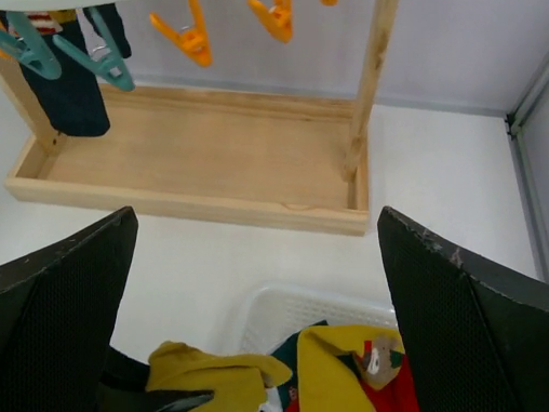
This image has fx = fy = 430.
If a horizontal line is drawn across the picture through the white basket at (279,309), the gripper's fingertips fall above it.
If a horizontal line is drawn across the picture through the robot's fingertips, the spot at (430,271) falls below it.
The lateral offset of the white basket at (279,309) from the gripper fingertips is 2.0 centimetres to the right.
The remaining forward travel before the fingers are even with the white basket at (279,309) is 10.6 centimetres.
